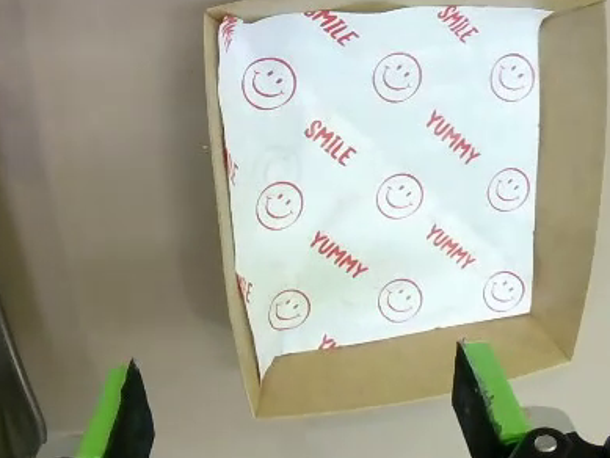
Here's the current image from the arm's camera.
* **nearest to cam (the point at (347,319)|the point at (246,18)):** The point at (246,18).
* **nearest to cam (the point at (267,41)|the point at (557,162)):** The point at (267,41).
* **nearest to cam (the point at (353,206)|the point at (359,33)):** The point at (359,33).
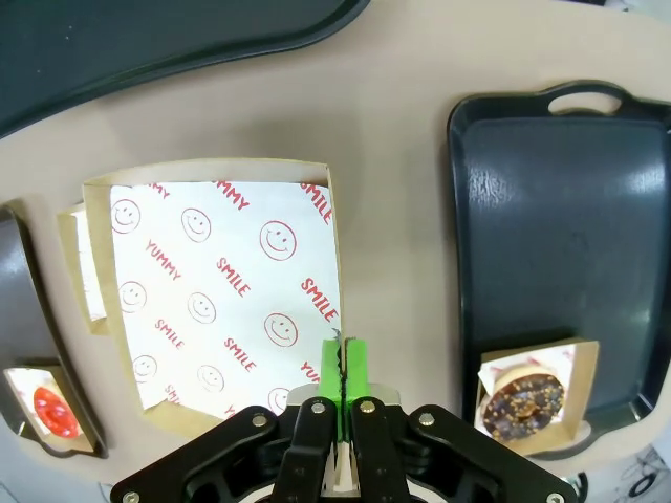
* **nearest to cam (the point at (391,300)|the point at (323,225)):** The point at (323,225).
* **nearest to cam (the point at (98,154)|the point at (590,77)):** The point at (590,77).
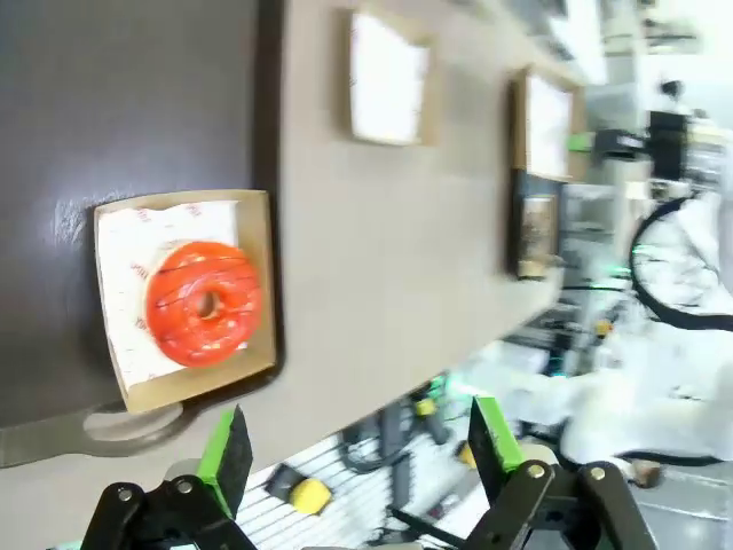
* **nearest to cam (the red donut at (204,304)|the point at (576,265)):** The red donut at (204,304).
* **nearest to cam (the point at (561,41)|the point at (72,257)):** The point at (72,257).
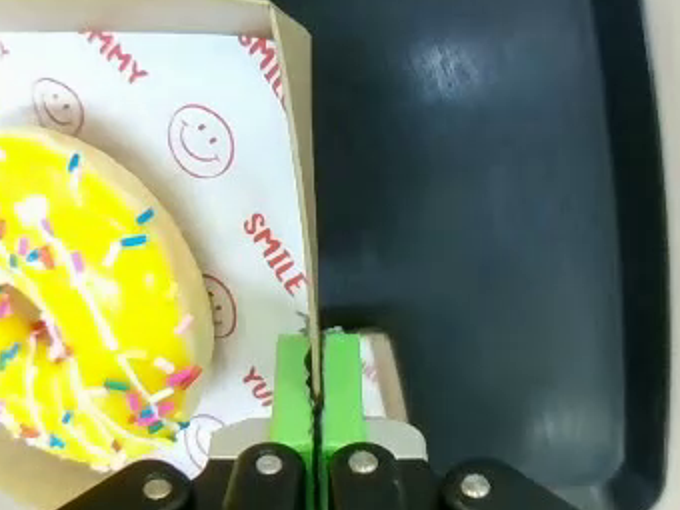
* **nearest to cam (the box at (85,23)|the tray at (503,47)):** The box.
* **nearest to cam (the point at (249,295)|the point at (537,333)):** The point at (249,295).
